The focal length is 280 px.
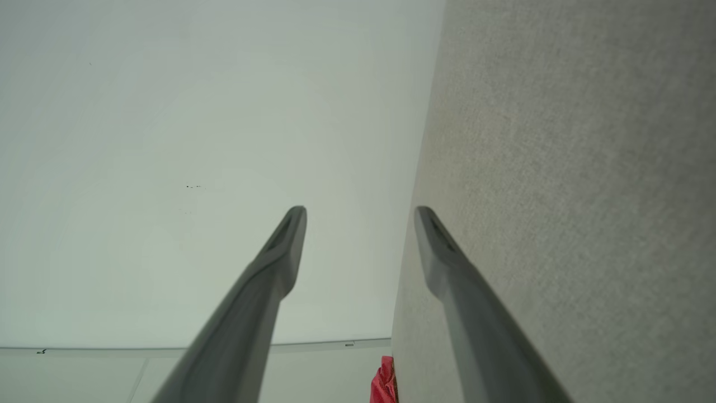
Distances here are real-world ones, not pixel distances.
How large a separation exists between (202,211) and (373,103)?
52.3 cm

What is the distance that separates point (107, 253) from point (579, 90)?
1089 mm

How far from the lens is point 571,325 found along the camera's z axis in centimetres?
14.6

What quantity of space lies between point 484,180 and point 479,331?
0.605 feet

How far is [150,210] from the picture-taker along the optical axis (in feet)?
2.31

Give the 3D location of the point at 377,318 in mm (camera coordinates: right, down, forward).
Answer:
(78, 465, 1047)

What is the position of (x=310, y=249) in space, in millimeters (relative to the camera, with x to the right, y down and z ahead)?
(-139, 155, 817)

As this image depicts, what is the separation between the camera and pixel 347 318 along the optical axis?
1.03 m

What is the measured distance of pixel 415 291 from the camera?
423 millimetres

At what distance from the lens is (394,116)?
60.8 cm

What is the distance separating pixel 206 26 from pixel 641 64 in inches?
24.11

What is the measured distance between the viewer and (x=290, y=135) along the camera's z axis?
0.62 metres

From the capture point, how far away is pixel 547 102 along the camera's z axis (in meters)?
0.16

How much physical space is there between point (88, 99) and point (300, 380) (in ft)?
3.50

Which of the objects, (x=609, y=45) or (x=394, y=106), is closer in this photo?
(x=609, y=45)

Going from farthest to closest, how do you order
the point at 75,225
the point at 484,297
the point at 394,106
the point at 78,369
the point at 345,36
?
1. the point at 78,369
2. the point at 75,225
3. the point at 394,106
4. the point at 345,36
5. the point at 484,297

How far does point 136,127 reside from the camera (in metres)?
0.58

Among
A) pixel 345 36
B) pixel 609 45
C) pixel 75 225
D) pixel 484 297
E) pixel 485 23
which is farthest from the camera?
pixel 75 225

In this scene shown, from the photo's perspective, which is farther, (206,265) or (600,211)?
(206,265)

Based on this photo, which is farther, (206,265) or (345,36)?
(206,265)

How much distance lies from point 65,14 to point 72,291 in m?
0.86

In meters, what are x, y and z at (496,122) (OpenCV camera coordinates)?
(0.106, -0.058, 0.205)

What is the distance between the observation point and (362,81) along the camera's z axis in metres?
0.56
